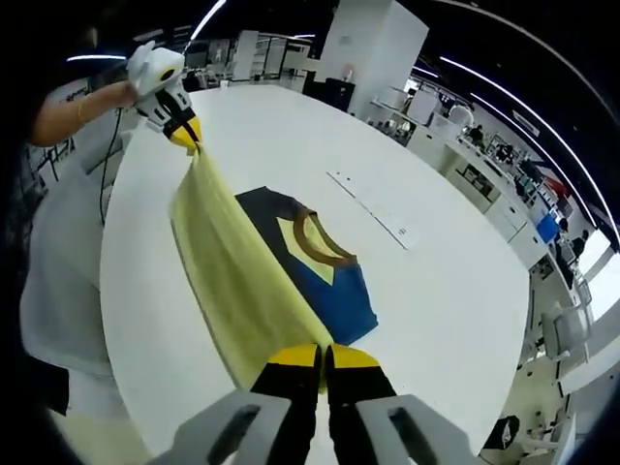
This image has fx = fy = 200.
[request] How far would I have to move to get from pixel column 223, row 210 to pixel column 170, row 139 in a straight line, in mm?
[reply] 177 mm
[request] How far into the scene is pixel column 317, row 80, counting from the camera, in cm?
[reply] Depth: 223.5 cm.
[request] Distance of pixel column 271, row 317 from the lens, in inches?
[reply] The camera is 6.3 in from pixel column 271, row 317.
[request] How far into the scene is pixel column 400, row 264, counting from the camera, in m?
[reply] The camera is 0.370 m from pixel column 400, row 264.
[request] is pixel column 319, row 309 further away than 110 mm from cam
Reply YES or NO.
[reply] YES
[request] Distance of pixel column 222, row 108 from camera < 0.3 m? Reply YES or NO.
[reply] NO
